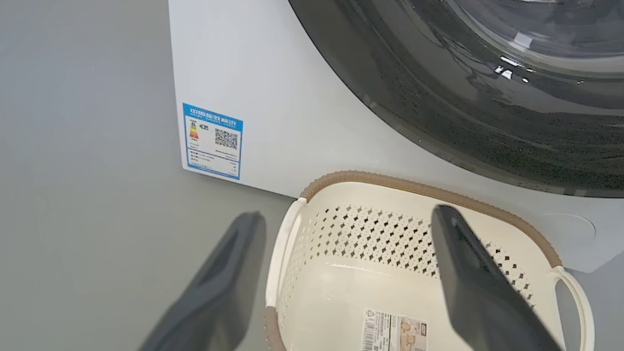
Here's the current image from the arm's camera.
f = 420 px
Between the machine near (242,20) and the spot at (122,177), the object deeper in the scene is the spot at (122,177).
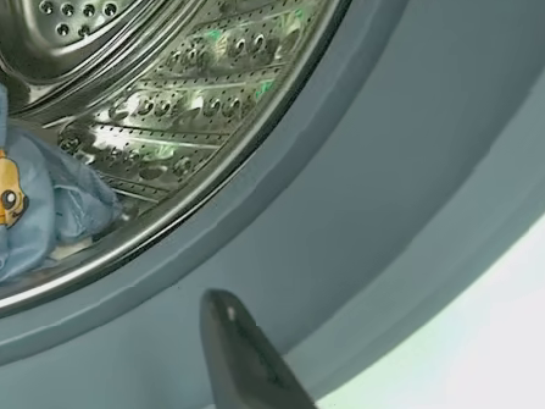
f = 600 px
Between the spot at (513,335) and the grey gasket near (416,145), the object deeper in the scene is the spot at (513,335).
